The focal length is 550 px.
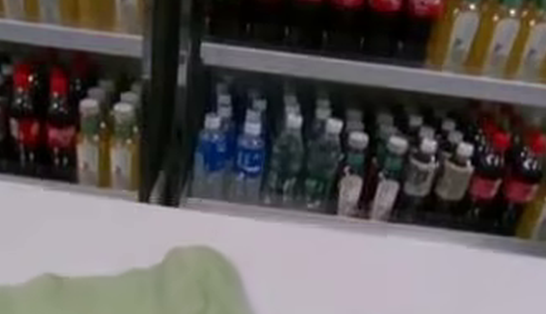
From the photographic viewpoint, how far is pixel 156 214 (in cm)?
37.0

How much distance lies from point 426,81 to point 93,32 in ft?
2.041

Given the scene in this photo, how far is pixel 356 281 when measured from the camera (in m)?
0.339

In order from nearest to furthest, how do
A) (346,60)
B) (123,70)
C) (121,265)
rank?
(121,265) < (346,60) < (123,70)

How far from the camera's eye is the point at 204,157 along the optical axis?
3.682 feet

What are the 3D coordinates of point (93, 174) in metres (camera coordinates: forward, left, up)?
(1.141, 0.382, -0.037)

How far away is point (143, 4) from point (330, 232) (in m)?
0.781

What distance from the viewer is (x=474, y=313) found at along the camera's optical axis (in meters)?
0.328

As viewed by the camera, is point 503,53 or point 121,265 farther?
point 503,53

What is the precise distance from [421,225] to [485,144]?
0.209 meters

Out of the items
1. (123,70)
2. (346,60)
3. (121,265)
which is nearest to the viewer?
(121,265)

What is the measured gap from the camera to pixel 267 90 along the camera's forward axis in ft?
4.255

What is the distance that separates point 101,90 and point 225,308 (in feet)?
3.164

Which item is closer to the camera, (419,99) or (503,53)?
(503,53)

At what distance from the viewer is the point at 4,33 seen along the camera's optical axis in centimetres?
101.5

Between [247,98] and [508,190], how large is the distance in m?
0.589

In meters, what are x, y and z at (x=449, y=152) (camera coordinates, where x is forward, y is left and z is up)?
(1.170, -0.363, 0.005)

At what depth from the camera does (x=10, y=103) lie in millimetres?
1099

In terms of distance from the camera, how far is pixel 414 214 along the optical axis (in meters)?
1.180

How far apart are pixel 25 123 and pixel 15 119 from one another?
2.0 centimetres

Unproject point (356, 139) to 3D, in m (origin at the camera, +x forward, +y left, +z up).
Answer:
(1.126, -0.166, 0.032)

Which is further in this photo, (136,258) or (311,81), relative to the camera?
(311,81)

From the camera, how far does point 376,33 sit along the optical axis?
1.071 m
